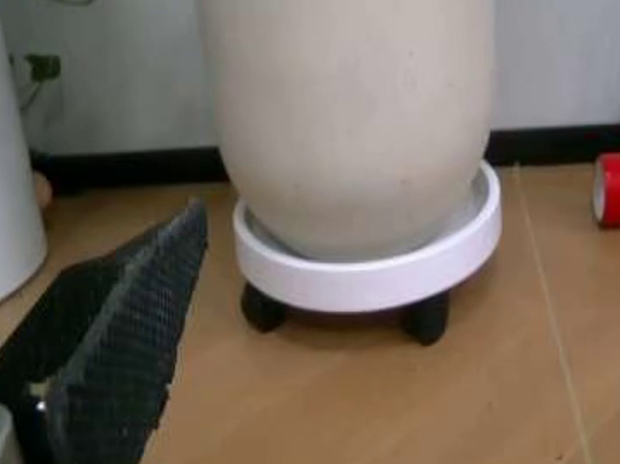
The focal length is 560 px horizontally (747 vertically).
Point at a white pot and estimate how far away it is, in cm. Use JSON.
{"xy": [342, 18], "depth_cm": 57.6}
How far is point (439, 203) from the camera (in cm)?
67.7
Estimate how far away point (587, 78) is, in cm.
110.0
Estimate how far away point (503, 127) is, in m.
1.140
